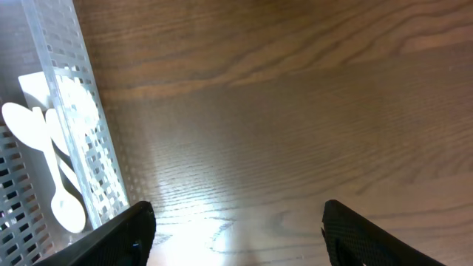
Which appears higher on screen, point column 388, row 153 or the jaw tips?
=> Point column 388, row 153 is higher in the 2D image.
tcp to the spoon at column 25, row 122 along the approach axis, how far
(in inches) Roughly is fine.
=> I'd say 7 inches.
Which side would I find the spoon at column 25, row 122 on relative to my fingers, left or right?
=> Left for the spoon at column 25, row 122.
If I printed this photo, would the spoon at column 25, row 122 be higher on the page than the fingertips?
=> Yes.
